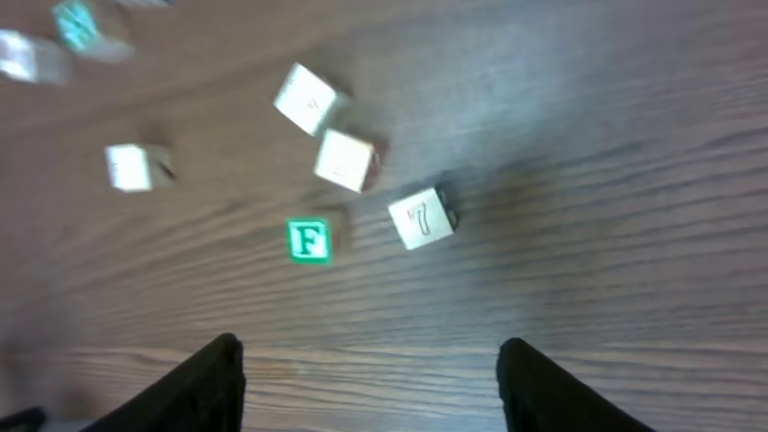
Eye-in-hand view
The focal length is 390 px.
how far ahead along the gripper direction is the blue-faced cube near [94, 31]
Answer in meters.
0.232 meters.
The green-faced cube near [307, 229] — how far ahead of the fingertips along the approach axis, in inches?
5.9 inches.
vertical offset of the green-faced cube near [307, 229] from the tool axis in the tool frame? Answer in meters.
0.041 meters down.
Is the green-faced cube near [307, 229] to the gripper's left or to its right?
Left.
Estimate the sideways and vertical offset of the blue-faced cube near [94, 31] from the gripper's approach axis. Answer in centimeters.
20.6 centimeters to the left; 7.6 centimeters up.
